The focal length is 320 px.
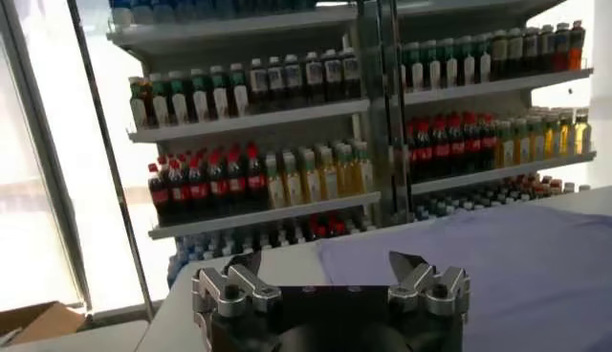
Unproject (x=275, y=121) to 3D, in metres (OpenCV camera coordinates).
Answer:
(-0.111, -0.217, 1.154)

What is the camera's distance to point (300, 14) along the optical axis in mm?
1135

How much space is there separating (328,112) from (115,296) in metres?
1.675

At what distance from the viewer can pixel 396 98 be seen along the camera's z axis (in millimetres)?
1089

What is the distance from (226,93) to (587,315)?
44.02 inches

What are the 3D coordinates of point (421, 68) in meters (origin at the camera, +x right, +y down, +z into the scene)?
(0.451, -0.442, 1.232)

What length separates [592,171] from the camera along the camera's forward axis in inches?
64.00

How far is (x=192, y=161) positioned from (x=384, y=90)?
764 mm

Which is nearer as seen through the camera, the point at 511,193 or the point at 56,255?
the point at 511,193

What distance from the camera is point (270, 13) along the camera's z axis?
115.0 cm

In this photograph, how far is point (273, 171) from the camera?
47.22 inches

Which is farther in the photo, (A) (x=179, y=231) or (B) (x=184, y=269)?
(A) (x=179, y=231)

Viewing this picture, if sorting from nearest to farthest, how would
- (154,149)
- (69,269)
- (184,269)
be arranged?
(184,269) < (154,149) < (69,269)

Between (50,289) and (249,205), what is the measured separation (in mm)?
1474

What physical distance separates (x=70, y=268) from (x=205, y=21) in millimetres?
1583

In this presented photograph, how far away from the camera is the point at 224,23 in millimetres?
1105

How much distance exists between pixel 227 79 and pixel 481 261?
3.260ft

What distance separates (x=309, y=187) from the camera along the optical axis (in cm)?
122.2

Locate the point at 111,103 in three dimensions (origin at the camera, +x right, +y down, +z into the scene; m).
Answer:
(-0.961, -0.382, 1.544)

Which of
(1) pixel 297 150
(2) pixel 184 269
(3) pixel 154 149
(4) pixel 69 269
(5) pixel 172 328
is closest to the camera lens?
(5) pixel 172 328

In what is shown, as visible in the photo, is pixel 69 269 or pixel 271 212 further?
pixel 69 269

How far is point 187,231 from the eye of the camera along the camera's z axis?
117.7 centimetres

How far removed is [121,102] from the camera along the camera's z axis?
1.538m
